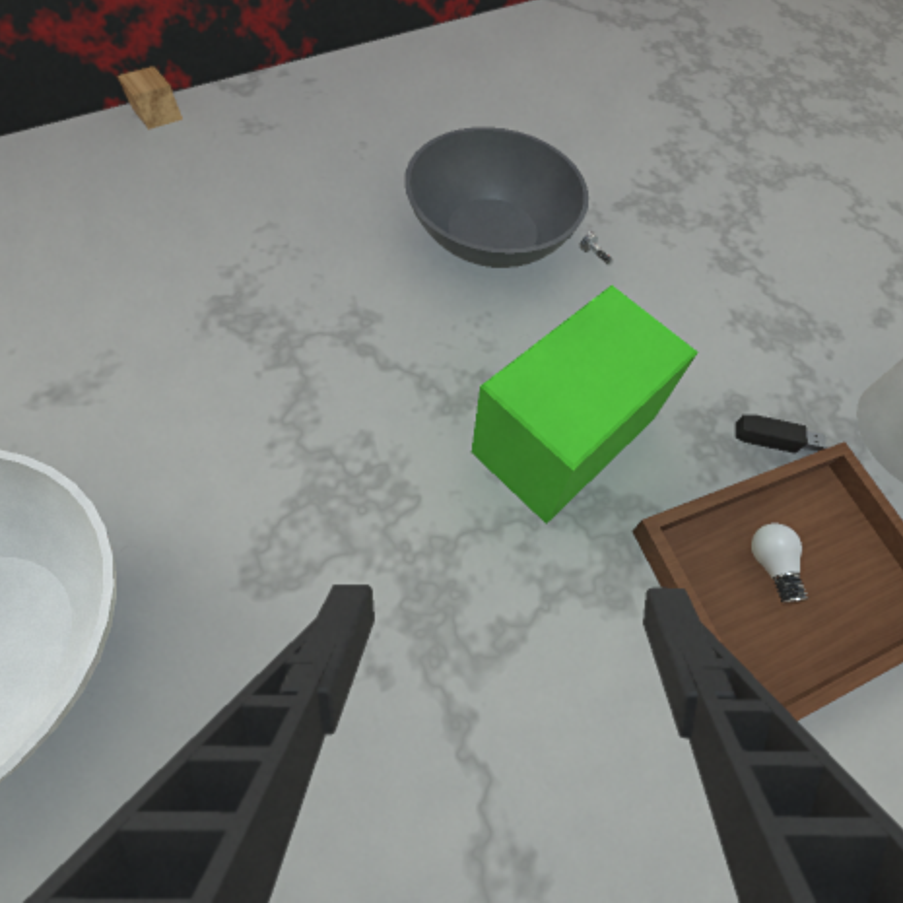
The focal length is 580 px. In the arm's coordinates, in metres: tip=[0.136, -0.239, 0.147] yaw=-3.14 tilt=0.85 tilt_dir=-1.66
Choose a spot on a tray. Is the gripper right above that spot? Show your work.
Tray: pixel (841, 571)
Spot straight below the gripper: (475, 670)
Gap right in the picture ~ 0.173 m
Gap up in the picture ~ 0.049 m
Picture right, in the arm's axes = (cos(yaw), sin(yaw)) = (cos(-3.14), sin(-3.14)) = (-1.000, -0.002)
Picture up, in the arm's axes = (-sin(yaw), cos(yaw)) = (0.002, -1.000)
Move = gap right * picture right + gap up * picture up = 0.173 * (-1.000, -0.002) + 0.049 * (0.002, -1.000) = (-0.173, -0.049) m
New position = tip + move = (0.136, -0.239) + (-0.173, -0.049) = (-0.037, -0.288) m
Distance to move = sqrt((-0.173)**2 + (-0.049)**2) = 0.180 m
Lined up (within 0.02 m)? 0.180 >= 0.02, so no
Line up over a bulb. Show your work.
Bulb: pixel (781, 560)
Spot straight below the gripper: (475, 670)
Gap right in the picture ~ 0.132 m
Gap up in the picture ~ 0.048 m
Picture right, in the arm's axes = (cos(yaw), sin(yaw)) = (cos(-3.14), sin(-3.14)) = (-1.000, -0.002)
Picture up, in the arm's axes = (-sin(yaw), cos(yaw)) = (0.002, -1.000)
Move = gap right * picture right + gap up * picture up = 0.132 * (-1.000, -0.002) + 0.048 * (0.002, -1.000) = (-0.132, -0.048) m
New position = tip + move = (0.136, -0.239) + (-0.132, -0.048) = (0.004, -0.287) m
Distance to move = sqrt((-0.132)**2 + (-0.048)**2) = 0.140 m
Lined up already (within 0.02 m)? 0.140 >= 0.02, so no
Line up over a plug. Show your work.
Plug: pixel (777, 434)
Spot straight below the gripper: (475, 670)
Gap right in the picture ~ 0.150 m
Gap up in the picture ~ 0.118 m
Picture right, in the arm's axes = (cos(yaw), sin(yaw)) = (cos(-3.14), sin(-3.14)) = (-1.000, -0.002)
Picture up, in the arm's axes = (-sin(yaw), cos(yaw)) = (0.002, -1.000)
Move = gap right * picture right + gap up * picture up = 0.150 * (-1.000, -0.002) + 0.118 * (0.002, -1.000) = (-0.150, -0.118) m
New position = tip + move = (0.136, -0.239) + (-0.150, -0.118) = (-0.014, -0.357) m
Distance to move = sqrt((-0.150)**2 + (-0.118)**2) = 0.191 m
Lined up already (within 0.02 m)? 0.191 >= 0.02, so no
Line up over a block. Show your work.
Block: pixel (575, 401)
Spot straight below the gripper: (475, 670)
Gap right in the picture ~ 0.032 m
Gap up in the picture ~ 0.096 m
Picture right, in the arm's axes = (cos(yaw), sin(yaw)) = (cos(-3.14), sin(-3.14)) = (-1.000, -0.002)
Picture up, in the arm's axes = (-sin(yaw), cos(yaw)) = (0.002, -1.000)
Move = gap right * picture right + gap up * picture up = 0.032 * (-1.000, -0.002) + 0.096 * (0.002, -1.000) = (-0.032, -0.096) m
New position = tip + move = (0.136, -0.239) + (-0.032, -0.096) = (0.104, -0.335) m
Distance to move = sqrt((-0.032)**2 + (-0.096)**2) = 0.101 m
Lined up already (within 0.02 m)? 0.101 >= 0.02, so no
